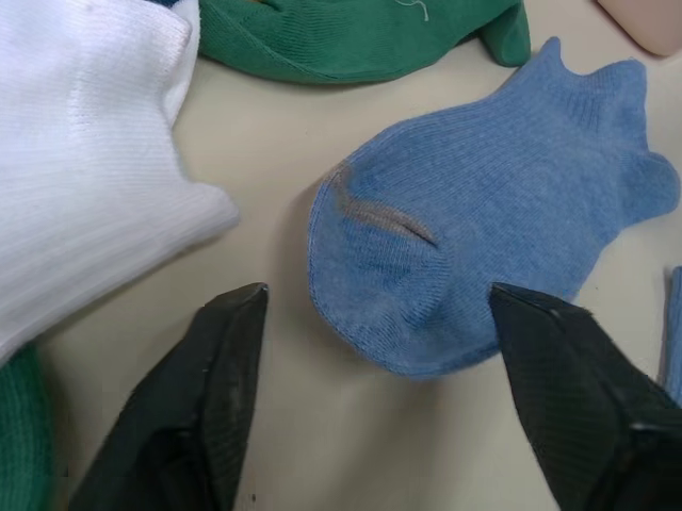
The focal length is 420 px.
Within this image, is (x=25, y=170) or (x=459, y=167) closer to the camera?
(x=25, y=170)

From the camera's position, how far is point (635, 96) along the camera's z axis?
19.4 cm

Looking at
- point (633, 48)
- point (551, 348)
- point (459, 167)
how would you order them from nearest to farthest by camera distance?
point (551, 348)
point (459, 167)
point (633, 48)

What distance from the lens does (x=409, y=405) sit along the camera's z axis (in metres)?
0.111

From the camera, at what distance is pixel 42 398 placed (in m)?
0.079

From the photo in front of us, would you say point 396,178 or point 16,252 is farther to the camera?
point 396,178

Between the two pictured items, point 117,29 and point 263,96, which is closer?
point 117,29

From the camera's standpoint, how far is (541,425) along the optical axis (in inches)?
2.88

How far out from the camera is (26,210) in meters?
0.085

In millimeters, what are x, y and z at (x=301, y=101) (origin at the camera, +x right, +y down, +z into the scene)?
(-14, -52, 143)

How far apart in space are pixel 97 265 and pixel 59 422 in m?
0.032

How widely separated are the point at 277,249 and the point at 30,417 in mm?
65

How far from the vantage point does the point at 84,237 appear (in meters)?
0.089

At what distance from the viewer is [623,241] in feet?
0.584

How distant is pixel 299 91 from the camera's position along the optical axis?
0.474ft

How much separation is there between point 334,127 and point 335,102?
0.45 inches

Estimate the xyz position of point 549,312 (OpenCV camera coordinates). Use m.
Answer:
(0.037, 0.010, 0.074)

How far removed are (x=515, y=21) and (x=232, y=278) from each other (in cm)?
17.4

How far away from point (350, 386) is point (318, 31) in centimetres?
12.5

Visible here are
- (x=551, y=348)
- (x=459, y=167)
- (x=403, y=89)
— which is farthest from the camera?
(x=403, y=89)

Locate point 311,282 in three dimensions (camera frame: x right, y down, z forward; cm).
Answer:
(-0.6, 0.6, 8.8)

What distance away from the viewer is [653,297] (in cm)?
16.7

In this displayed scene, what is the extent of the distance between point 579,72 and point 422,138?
160 millimetres
